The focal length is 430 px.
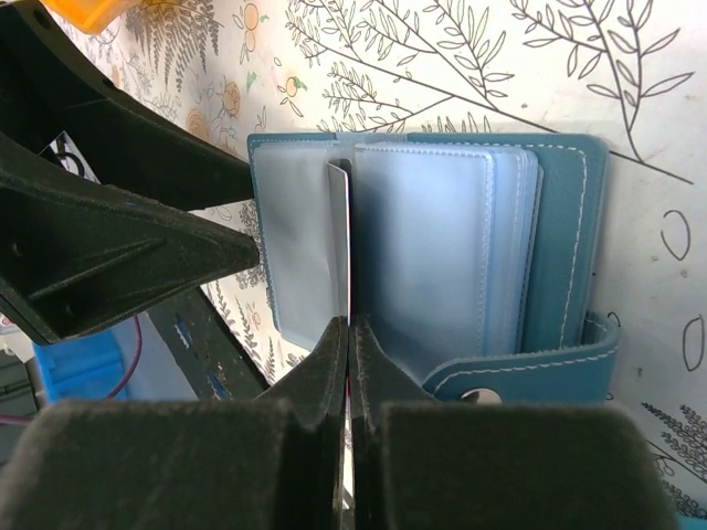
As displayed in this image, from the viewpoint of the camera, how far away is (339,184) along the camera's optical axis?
0.479 ft

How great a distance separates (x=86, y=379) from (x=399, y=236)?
75.4cm

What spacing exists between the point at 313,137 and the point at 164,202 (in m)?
0.09

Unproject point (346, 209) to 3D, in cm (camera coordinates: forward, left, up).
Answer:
(14.1, 0.3, 2.0)

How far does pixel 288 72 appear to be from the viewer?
18.4cm

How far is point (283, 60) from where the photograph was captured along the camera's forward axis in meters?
0.18

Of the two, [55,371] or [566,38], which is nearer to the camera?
[566,38]

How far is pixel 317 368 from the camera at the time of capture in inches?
3.81

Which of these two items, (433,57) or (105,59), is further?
(105,59)

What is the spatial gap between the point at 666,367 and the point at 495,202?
2.17 inches

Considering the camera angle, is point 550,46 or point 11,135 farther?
point 11,135

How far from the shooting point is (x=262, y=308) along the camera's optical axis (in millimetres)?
258

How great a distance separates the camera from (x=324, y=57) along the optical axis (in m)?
0.17

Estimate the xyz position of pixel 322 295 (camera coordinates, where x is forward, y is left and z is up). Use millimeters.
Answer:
(183, 13, -11)

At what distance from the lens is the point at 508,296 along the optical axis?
0.11 metres

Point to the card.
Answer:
[347,237]

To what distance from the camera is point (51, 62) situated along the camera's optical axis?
0.18m

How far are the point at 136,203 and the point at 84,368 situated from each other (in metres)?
0.69
